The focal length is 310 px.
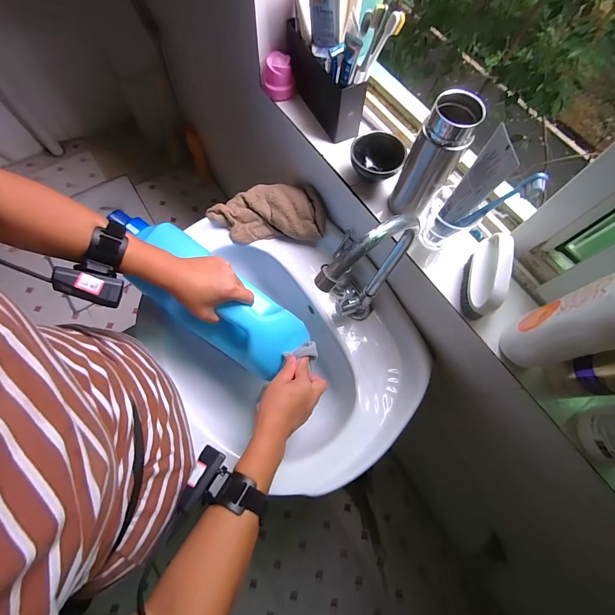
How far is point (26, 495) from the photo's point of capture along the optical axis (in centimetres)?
18.7

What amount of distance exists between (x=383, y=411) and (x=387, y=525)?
872 mm

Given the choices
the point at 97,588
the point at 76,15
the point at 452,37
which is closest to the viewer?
the point at 97,588

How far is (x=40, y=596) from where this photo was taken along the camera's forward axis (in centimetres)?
18.0

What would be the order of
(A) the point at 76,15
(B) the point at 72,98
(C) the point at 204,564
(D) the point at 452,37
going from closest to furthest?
1. (C) the point at 204,564
2. (A) the point at 76,15
3. (B) the point at 72,98
4. (D) the point at 452,37

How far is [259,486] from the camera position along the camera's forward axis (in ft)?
1.199

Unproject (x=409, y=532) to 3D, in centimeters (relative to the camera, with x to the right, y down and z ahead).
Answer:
(36.6, 81.1, 114.9)

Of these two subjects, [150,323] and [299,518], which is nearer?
[150,323]

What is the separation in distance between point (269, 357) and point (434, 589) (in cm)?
115.1

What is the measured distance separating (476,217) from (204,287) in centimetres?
36.3

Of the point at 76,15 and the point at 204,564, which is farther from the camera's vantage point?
the point at 76,15

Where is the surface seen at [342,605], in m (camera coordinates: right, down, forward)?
(0.120, 1.025, 1.094)

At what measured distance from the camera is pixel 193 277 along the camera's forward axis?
16.71 inches

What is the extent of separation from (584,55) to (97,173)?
7.954 feet

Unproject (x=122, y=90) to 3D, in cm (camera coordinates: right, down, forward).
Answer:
(-75.9, -88.9, 126.0)

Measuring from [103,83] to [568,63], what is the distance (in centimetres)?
221.3

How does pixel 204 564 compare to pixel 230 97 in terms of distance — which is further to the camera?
pixel 230 97

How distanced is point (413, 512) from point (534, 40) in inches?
97.13

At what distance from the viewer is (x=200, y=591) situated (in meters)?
0.299

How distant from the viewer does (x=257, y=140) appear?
1484mm

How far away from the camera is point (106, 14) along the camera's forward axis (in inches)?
40.26

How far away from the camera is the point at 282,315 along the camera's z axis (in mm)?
500

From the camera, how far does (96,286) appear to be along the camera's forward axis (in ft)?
1.187
